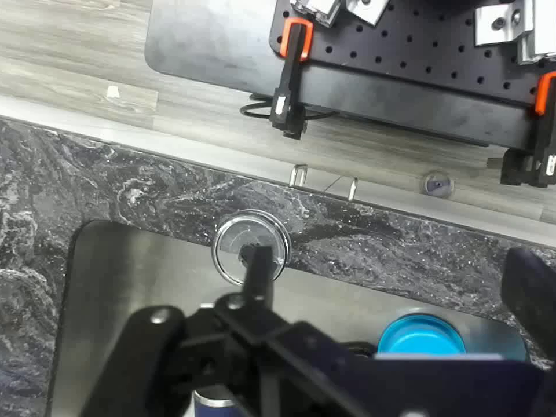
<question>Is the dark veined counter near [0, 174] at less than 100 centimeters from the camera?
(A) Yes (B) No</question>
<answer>A</answer>
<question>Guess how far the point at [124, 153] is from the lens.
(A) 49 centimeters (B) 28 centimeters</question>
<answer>A</answer>
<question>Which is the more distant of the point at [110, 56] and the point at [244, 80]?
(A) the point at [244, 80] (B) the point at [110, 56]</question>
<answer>B</answer>
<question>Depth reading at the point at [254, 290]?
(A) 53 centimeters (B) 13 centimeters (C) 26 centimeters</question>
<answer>B</answer>
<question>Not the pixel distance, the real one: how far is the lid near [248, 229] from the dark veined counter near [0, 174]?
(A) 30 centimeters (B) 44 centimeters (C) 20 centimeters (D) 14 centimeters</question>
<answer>A</answer>
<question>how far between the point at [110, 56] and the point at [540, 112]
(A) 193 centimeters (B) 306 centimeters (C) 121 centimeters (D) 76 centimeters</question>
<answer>D</answer>
